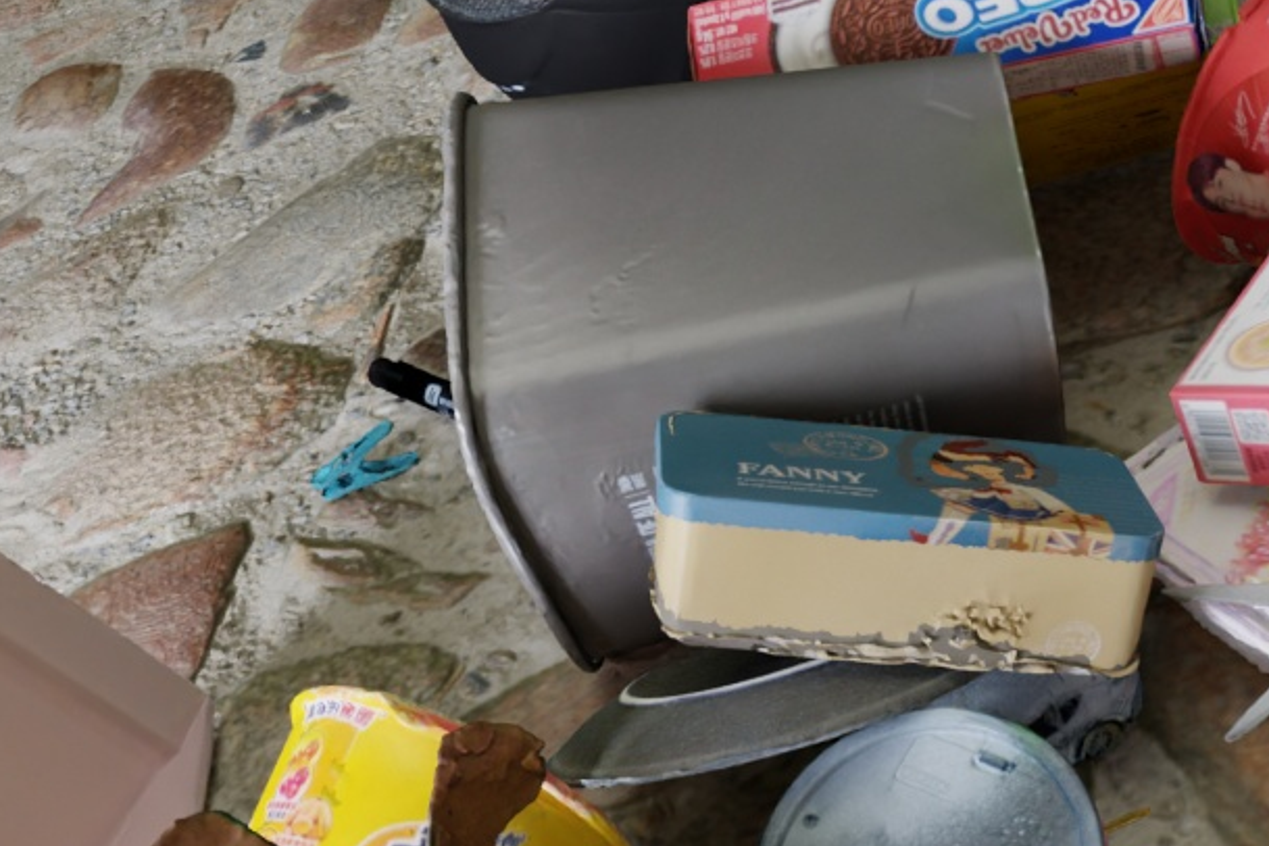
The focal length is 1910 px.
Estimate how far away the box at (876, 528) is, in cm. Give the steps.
Edges: (655, 524), (1155, 572)
Actual span ≈ 17.2 cm
Apparent span = √((1155 - 655)² + (572 - 524)²) = 502 px
Distance from the camera = focal length × actual span / apparent span = 1910 × 17.2 / 502 = 65.4 cm
